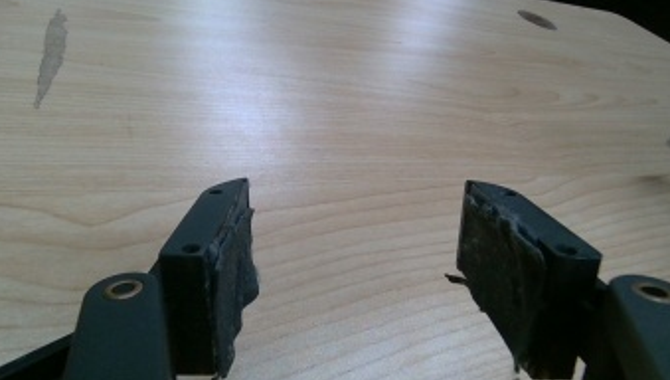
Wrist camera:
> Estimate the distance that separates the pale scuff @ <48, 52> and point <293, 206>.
~14.1cm.
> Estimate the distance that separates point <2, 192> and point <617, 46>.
~61.7cm.
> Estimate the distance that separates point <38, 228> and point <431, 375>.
~13.1cm.
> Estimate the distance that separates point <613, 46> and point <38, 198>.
~59.8cm.
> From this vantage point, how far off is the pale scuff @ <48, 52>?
~19.7cm.
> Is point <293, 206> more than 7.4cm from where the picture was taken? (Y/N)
Y.
